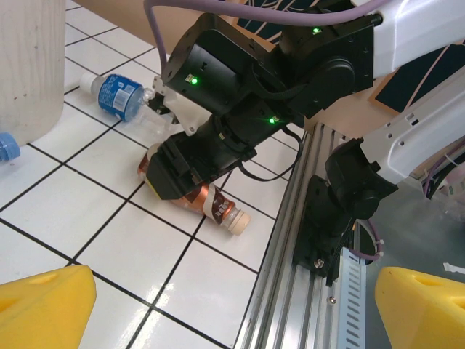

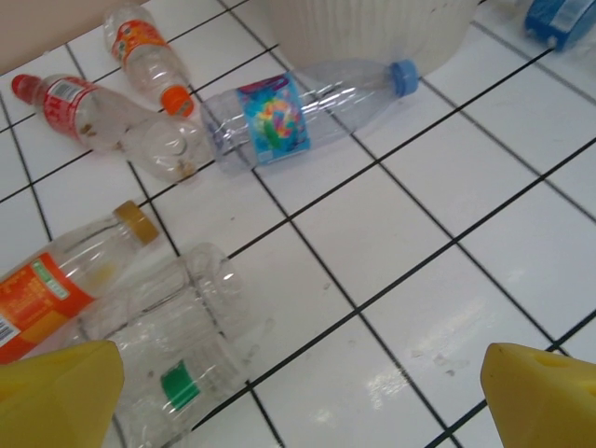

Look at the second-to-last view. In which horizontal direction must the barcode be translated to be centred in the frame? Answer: Right.
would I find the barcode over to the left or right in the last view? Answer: Right.
